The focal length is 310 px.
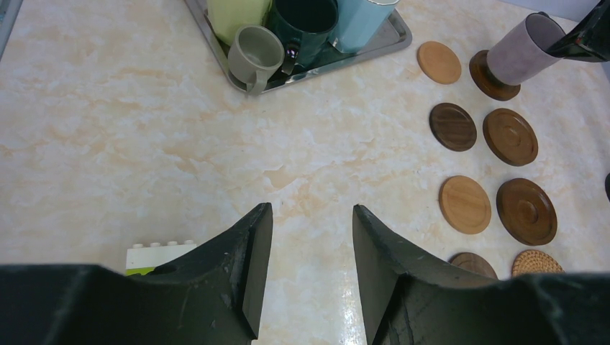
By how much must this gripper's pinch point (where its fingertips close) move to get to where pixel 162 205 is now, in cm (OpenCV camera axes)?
(-16.6, 1.7, 20.0)

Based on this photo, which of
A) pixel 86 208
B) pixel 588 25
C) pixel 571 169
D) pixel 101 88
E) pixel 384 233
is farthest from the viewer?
pixel 571 169

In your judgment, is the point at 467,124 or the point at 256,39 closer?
the point at 256,39

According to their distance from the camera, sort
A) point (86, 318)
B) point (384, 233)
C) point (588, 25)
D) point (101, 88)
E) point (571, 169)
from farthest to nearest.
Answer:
1. point (571, 169)
2. point (588, 25)
3. point (101, 88)
4. point (384, 233)
5. point (86, 318)

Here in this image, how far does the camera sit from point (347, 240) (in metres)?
0.40

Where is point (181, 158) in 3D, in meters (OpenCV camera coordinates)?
(-0.155, -0.017, 0.374)

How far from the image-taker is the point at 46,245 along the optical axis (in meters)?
0.31

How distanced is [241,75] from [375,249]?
35.8 centimetres

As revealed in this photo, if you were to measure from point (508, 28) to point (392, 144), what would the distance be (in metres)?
0.46

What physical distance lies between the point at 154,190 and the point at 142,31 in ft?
0.75

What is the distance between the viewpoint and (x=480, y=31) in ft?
2.10

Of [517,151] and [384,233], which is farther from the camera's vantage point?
[517,151]

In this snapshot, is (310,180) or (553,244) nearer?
(310,180)

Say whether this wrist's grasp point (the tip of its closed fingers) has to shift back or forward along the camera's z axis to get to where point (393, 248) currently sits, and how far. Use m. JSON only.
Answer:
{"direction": "back", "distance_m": 0.058}

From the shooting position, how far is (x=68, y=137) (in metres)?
0.34

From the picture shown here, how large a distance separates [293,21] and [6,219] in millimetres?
397

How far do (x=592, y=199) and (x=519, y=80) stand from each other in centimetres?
25.4

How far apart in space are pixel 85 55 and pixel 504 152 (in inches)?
25.00

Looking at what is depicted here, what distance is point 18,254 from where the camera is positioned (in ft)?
0.97

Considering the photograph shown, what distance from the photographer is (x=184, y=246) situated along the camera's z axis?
31.3 cm

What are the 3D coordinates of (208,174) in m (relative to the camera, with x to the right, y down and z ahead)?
(-0.123, 0.002, 0.377)

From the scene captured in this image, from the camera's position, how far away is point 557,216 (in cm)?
51.8

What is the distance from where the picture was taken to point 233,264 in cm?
8.0

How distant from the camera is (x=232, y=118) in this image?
41.1 centimetres

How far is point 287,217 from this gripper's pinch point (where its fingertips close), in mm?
241

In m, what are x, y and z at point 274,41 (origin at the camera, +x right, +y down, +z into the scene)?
(-0.047, -0.173, 0.407)

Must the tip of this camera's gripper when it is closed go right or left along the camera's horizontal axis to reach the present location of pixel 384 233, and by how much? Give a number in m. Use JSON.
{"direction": "right", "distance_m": 0.025}
